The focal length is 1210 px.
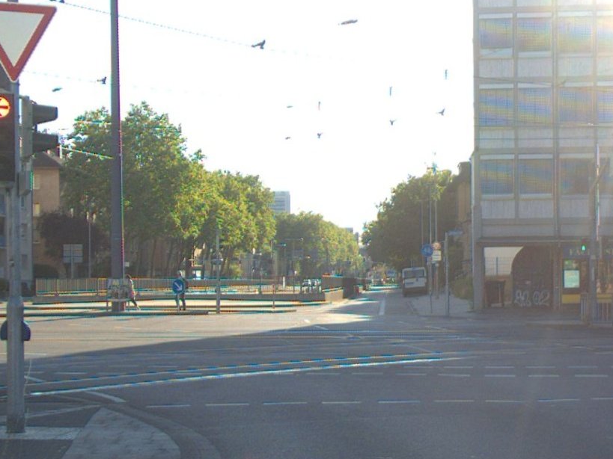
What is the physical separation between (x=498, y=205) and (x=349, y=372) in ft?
121

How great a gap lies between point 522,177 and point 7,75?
44.6 m

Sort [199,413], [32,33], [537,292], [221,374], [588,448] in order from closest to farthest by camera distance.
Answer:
[588,448] → [32,33] → [199,413] → [221,374] → [537,292]

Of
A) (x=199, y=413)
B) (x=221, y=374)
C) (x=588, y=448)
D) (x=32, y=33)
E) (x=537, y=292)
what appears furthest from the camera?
(x=537, y=292)

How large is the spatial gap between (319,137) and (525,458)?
24831 mm

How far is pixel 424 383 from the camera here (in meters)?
17.0

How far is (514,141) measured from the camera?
5485 cm

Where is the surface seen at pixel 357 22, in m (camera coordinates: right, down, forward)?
(0.80, -3.10, 19.02)

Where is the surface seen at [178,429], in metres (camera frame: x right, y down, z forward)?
(-1.27, 1.91, 12.19)

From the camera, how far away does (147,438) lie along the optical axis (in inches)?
450

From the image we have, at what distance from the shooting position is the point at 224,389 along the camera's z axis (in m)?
16.6

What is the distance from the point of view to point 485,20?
2173 inches

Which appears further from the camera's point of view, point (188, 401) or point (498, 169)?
point (498, 169)

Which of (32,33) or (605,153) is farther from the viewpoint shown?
(605,153)

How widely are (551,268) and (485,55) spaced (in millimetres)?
10665

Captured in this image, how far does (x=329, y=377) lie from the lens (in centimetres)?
1807

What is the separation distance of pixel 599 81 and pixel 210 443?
151ft

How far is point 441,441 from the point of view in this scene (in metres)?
11.2

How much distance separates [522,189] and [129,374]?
37.5m

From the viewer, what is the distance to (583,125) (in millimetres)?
54408

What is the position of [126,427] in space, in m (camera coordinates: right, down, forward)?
(-1.81, 1.91, 12.38)

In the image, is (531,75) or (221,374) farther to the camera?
(531,75)

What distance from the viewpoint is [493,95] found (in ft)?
180
